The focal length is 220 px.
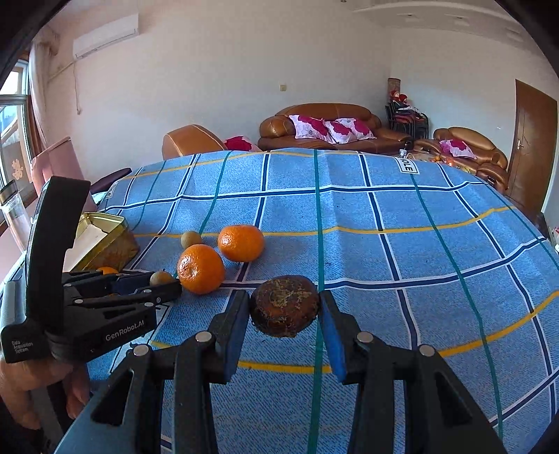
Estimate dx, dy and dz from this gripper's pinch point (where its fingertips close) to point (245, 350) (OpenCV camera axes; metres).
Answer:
(-0.029, 0.045, 0.014)

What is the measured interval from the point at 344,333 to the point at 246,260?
144 mm

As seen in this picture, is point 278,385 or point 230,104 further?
point 230,104

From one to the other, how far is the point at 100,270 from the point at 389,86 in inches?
184.14

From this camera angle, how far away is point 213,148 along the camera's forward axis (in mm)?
1136

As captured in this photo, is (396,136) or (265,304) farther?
(396,136)

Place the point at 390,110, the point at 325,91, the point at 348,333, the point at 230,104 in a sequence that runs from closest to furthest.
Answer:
1. the point at 348,333
2. the point at 230,104
3. the point at 325,91
4. the point at 390,110

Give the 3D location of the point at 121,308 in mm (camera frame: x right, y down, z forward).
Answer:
(-106, 45, 107)

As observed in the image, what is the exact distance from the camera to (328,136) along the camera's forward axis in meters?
2.132

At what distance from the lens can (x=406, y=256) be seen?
0.657ft

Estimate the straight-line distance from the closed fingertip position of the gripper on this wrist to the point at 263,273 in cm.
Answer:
7.9

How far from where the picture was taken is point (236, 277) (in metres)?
0.206

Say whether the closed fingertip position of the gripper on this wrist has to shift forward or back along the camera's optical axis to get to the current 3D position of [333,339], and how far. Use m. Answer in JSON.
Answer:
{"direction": "back", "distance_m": 0.049}

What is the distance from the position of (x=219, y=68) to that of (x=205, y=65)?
0.560ft

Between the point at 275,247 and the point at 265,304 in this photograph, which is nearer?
the point at 265,304

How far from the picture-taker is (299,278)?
12.0 cm

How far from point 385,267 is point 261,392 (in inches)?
6.28

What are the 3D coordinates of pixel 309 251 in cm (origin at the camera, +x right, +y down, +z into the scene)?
(2.8, 1.2, 22.4)

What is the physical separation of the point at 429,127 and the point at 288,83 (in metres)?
2.590

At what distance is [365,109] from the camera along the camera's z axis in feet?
8.935

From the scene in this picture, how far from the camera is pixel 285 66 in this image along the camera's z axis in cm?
210.6

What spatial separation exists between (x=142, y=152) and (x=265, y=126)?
147.1 cm

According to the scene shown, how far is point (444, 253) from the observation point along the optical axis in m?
0.190

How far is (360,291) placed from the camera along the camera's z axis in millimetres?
175

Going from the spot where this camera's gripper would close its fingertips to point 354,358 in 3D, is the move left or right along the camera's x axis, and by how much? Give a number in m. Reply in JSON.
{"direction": "right", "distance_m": 0.025}

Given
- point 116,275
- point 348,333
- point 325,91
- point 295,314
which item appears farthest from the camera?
point 325,91

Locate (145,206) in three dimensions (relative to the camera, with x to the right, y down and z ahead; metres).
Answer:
(-0.252, -0.063, 0.334)
